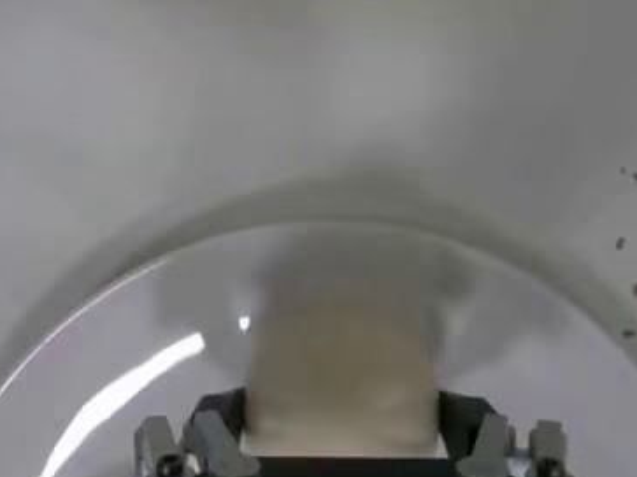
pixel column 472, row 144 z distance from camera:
0.254 meters.
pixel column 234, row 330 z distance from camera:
0.234 meters.
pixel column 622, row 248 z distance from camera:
0.252 meters.
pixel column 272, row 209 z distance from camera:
0.251 meters.
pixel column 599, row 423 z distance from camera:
0.230 meters.
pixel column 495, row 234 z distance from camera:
0.251 meters.
